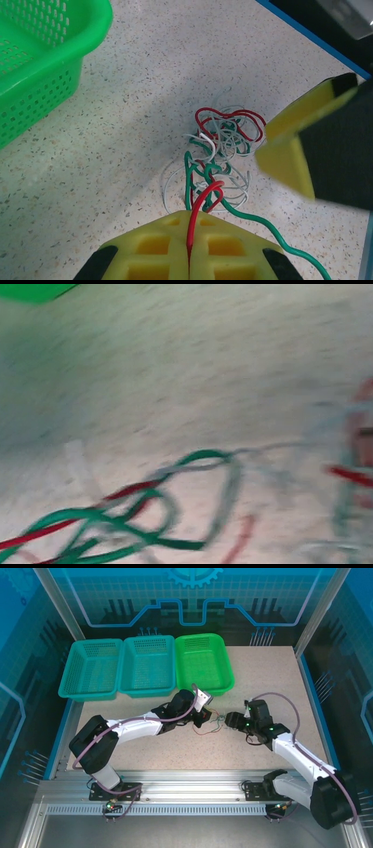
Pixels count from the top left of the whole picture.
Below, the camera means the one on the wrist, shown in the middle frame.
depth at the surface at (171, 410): 22.1 cm.
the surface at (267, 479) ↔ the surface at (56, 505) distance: 13.6 cm.
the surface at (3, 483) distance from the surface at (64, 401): 7.5 cm.
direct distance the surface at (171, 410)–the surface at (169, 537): 6.4 cm.
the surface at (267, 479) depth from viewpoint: 18.5 cm.
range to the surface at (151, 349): 23.5 cm.
